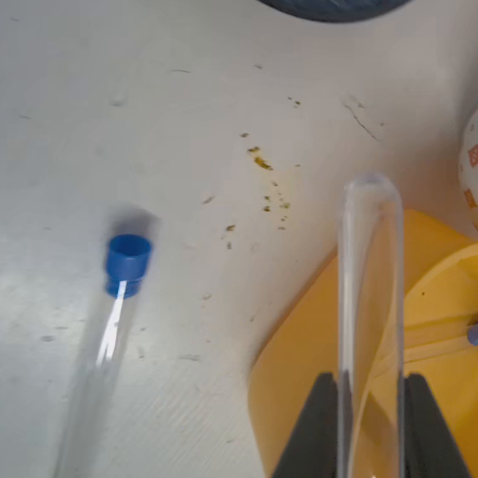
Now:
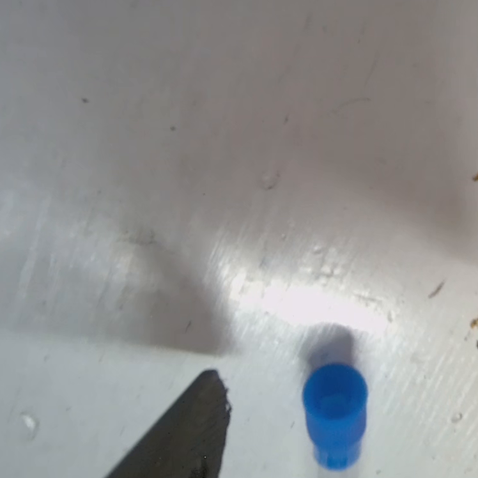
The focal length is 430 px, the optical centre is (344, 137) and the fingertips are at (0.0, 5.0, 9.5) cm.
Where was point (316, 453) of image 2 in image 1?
[106, 284]
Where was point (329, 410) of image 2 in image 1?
[125, 248]
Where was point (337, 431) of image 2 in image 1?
[126, 265]
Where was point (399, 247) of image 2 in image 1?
[188, 166]
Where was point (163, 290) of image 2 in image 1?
[37, 146]
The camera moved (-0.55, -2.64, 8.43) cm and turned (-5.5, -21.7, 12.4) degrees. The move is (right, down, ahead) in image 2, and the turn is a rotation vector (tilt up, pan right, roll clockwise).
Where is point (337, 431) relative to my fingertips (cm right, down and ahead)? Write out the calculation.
Same point in image 1: (126, 265)
Lens distortion: small
With the camera's turn undone = (126, 265) rotated by (5.5, 21.7, -12.4) degrees = (330, 233)
Shift in y = 233 - 431 = -198 px
Pixels from centre = 233 - 137 = 96 px
Depth = (focal length * move down - pixels from centre * move ahead) / shift = (430 * (-2.64) - 96 * 8.43) / (-198) = (-1135.2 - 809.28) / (-198) = -1944.48 / (-198) = 9.8 cm
Right of the camera ~ -0.2 cm
Down from the camera ~ 6.3 cm
Offset = (right, down, depth) - fingertips = (-0.2, 6.3, 9.8) - (0.0, 5.0, 9.5) = (-0.2, 1.3, 0.3) cm
Would the fingertips close on that exact spot? maybe
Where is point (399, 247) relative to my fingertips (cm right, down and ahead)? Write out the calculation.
Same point in image 1: (188, 166)
Lens distortion: small
With the camera's turn undone = (188, 166) rotated by (5.5, 21.7, -12.4) degrees = (361, 138)
Shift in y = 138 - 247 = -109 px
Pixels from centre = 138 - 137 = 1 px
Depth = (focal length * move down - pixels from centre * move ahead) / shift = (430 * (-2.64) - 1 * 8.43) / (-109) = (-1135.2 - 8.43) / (-109) = -1143.63 / (-109) = 10.5 cm
Right of the camera ~ 1.4 cm
Down from the camera ~ 2.5 cm
Offset = (right, down, depth) - fingertips = (1.4, 2.5, 10.5) - (0.0, 5.0, 9.5) = (1.4, -2.5, 1.0) cm
Would the fingertips close on that exact spot? no
